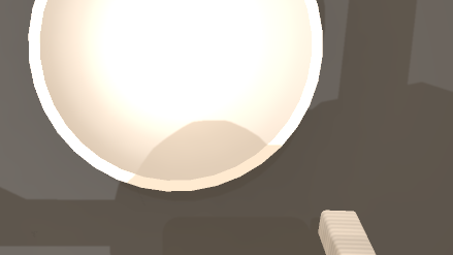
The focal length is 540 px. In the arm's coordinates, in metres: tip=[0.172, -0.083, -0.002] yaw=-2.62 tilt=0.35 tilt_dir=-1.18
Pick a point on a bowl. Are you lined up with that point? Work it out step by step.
Bowl: at (175, 43)
Going straight down, the gripper lands at: (133, 197)
Error right in the image ≈ 0.012 m
Error up in the image ≈ 0.049 m
Image right, in the arm's axes = (cos(yaw), sin(yaw)) = (cos(-2.62), sin(-2.62)) = (-0.867, -0.498)
Image up, in the arm's axes = (-sin(yaw), cos(yaw)) = (0.498, -0.867)
Move = error right × image right + error up × image up = 0.012 × (-0.867, -0.498) + 0.049 × (0.498, -0.867) = (0.014, -0.048) m
Goal = tip + move = (0.172, -0.083) + (0.014, -0.048) = (0.186, -0.131) m
Distance to move = √(0.014² + (-0.048)²) = 0.050 m
Lined up (within 0.02 m)? 0.050 ≥ 0.02, so no
